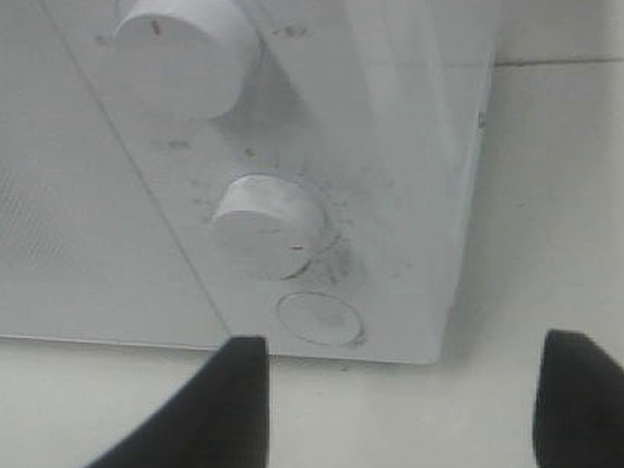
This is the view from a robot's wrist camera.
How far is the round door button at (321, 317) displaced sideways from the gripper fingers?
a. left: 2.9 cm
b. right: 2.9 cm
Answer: a
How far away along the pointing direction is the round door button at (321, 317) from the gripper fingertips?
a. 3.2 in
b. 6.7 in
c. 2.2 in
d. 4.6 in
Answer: b
